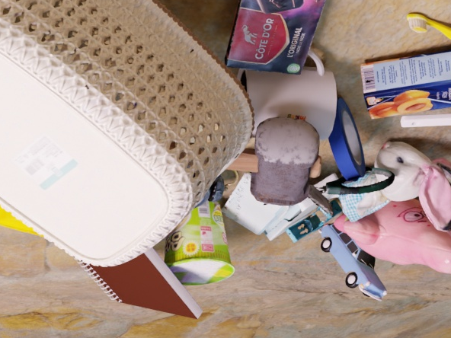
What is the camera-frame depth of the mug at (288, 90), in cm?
70.7
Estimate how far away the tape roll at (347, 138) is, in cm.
78.1
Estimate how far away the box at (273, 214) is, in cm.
93.0
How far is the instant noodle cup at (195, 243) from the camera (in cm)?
94.9
